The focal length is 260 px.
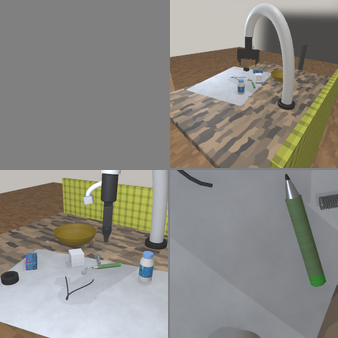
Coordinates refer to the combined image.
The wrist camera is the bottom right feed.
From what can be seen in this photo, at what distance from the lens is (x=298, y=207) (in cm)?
21.3

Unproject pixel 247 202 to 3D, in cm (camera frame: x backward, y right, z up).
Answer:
(-22.8, -0.6, 4.7)

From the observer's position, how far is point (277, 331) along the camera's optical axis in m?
0.269

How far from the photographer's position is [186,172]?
8.80 inches

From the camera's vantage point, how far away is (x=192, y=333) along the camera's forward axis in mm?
277

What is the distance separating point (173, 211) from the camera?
23.6 cm

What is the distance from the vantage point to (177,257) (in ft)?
0.822

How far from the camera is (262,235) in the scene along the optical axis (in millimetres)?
238

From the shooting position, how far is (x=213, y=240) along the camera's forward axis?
242 millimetres
